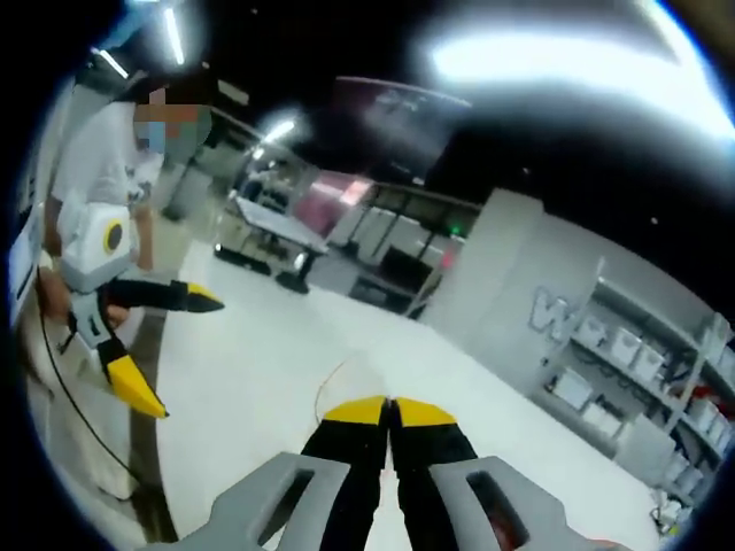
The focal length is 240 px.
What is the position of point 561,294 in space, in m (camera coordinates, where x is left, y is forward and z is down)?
(-1.902, 2.072, 0.104)

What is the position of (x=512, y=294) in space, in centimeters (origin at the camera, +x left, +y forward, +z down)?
(-146.5, 244.3, 10.9)

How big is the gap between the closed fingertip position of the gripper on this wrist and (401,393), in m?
0.330

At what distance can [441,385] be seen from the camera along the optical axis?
561mm

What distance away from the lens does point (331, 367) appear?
37.7cm

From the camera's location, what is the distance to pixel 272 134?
3481 mm

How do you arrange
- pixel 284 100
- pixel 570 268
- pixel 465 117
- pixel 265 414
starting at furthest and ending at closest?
pixel 284 100 > pixel 570 268 > pixel 465 117 > pixel 265 414

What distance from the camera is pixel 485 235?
2883 millimetres

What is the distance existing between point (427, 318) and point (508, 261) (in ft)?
4.067

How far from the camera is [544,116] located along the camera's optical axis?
59.50 inches

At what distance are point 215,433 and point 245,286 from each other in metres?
0.373

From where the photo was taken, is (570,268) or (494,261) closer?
(570,268)

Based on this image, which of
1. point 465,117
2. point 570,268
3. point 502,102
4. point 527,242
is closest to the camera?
point 465,117

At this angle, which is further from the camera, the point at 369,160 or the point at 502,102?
the point at 502,102

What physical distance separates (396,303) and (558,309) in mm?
1845

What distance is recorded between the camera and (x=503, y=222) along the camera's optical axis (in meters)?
2.762

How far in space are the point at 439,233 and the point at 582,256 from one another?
2205mm

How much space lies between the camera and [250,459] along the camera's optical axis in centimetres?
14.5

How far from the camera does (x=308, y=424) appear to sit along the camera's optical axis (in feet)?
0.762

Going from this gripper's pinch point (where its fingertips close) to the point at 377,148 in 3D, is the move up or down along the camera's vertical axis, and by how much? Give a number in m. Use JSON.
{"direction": "up", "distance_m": 0.472}

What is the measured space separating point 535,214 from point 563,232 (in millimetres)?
437

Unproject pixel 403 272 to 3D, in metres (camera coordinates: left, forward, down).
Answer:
(-0.305, 3.337, -0.165)

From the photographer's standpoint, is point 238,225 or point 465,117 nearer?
point 465,117

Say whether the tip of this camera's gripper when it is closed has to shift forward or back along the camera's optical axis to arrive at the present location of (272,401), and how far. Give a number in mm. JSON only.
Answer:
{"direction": "forward", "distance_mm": 105}

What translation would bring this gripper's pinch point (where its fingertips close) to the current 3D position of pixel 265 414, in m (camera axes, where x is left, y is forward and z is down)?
(0.132, 0.080, 0.081)

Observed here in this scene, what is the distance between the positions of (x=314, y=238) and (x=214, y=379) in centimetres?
56.2

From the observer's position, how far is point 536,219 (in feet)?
8.090
